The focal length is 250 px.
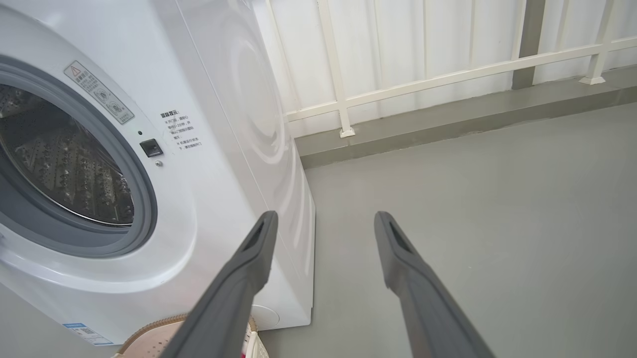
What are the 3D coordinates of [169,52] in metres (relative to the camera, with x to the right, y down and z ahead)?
(-0.149, -0.125, 0.244)

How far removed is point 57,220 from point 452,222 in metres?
0.876

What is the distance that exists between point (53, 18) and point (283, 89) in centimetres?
88.3

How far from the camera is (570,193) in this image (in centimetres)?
61.0

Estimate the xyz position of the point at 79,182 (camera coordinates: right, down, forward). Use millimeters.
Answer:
(-534, 15, 534)

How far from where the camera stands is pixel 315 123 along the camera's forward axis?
1157 mm

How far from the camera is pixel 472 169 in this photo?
807mm

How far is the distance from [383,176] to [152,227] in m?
0.731

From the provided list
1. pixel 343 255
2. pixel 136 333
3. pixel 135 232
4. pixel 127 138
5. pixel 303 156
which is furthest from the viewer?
pixel 303 156

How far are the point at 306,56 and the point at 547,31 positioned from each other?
0.972m

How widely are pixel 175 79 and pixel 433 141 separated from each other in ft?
3.267

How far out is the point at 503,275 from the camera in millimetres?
492

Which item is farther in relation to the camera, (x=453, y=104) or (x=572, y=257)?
(x=453, y=104)

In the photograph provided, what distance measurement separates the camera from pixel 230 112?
340mm

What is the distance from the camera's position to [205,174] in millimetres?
314

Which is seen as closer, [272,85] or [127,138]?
[127,138]

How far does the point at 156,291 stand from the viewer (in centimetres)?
44.4

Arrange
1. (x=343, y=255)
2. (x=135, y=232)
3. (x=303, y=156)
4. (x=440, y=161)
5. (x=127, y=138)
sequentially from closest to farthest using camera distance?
(x=127, y=138) < (x=135, y=232) < (x=343, y=255) < (x=440, y=161) < (x=303, y=156)

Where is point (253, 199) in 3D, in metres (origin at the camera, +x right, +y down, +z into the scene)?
(-0.093, 0.034, 0.359)

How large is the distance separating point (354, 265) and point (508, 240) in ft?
1.192

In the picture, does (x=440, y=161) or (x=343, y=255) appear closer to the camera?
(x=343, y=255)

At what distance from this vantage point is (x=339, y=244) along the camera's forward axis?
695 millimetres

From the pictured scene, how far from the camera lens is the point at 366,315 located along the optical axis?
1.653 feet
